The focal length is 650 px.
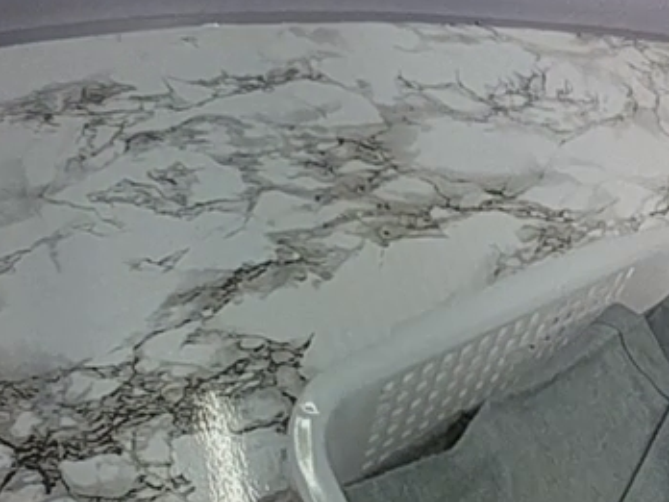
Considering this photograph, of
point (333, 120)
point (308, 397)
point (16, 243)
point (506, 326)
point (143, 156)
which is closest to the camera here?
point (308, 397)

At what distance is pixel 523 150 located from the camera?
0.487 meters

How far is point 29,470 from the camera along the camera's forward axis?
290mm

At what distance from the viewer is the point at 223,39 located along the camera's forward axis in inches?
19.17

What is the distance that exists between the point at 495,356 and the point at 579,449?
0.202ft

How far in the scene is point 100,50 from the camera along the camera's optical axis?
45.6 centimetres

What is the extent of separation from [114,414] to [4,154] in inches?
7.62

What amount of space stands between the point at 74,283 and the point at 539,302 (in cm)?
25.1

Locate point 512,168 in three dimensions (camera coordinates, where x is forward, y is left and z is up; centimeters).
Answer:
(47.3, -13.3, 6.3)

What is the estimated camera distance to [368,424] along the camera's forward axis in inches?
10.44

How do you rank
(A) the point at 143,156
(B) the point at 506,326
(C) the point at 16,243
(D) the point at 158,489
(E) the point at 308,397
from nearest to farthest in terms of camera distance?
1. (E) the point at 308,397
2. (B) the point at 506,326
3. (D) the point at 158,489
4. (C) the point at 16,243
5. (A) the point at 143,156

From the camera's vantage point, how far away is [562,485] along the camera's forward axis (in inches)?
10.71

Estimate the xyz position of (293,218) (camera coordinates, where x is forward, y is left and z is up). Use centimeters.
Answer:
(40.6, 2.6, 2.0)

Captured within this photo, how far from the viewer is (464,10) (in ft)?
1.916

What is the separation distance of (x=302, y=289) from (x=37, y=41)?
0.290 meters

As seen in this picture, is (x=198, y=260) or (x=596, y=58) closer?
(x=198, y=260)

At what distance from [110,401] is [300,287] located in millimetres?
128

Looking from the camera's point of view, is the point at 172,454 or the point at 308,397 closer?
the point at 308,397

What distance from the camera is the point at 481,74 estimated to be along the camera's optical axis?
0.530m

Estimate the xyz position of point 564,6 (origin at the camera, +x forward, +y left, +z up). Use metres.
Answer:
(0.612, -0.235, 0.255)

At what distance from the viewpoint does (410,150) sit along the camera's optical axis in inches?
18.11

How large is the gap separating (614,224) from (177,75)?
0.347 m

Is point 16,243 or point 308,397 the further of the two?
point 16,243
